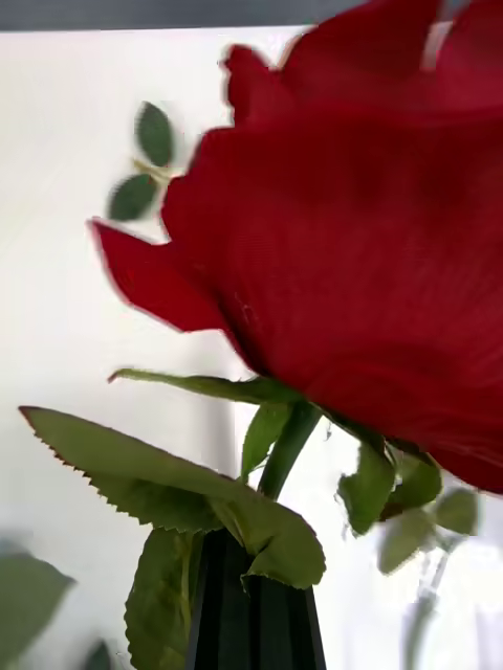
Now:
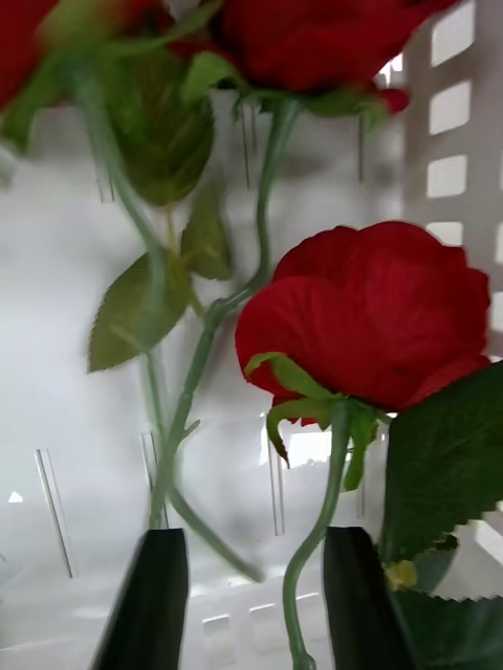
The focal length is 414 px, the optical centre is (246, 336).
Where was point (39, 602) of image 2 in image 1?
out of view
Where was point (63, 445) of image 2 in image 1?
[354, 615]
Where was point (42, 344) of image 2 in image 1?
[350, 554]
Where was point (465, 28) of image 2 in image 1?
out of view
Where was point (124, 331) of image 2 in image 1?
[398, 550]
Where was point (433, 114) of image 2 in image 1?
out of view
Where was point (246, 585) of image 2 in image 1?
out of view
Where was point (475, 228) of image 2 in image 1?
out of view
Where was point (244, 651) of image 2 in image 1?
out of view
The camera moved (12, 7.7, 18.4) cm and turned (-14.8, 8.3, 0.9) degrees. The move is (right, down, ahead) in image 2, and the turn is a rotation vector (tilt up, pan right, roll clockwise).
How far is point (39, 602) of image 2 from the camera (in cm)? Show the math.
Match in image 1: out of view, so can't triangulate
Depth by eye ≈ 20.7 cm
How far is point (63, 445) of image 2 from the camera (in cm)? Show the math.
Match in image 1: (354, 615)
Lens distortion: small
Corrected for the turn = (354, 615) rotated by (14.8, -8.3, -0.9) degrees = (286, 474)
Parallax in x = 286 - 63 = 223 px
Pixels from centre = 286 - 246 = 40 px
Depth = (focal length · move right - pixels from centre · move ahead) / parallax = (414 · 12 - 40 · 18.4) / 223 = (4968 - 736) / 223 = 4232 / 223 = 19.0 cm
